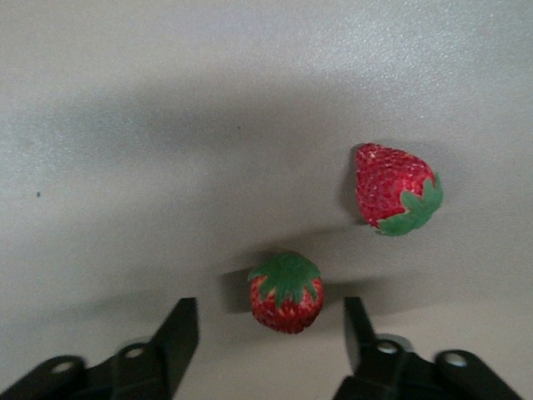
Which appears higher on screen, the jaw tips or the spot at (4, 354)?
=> The jaw tips are higher in the photo.
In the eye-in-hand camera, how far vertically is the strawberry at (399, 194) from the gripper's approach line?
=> It's 6.0 cm up.
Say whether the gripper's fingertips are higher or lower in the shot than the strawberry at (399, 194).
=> In the shot, the gripper's fingertips appear lower than the strawberry at (399, 194).
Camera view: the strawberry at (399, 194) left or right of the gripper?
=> From what I can see, right.
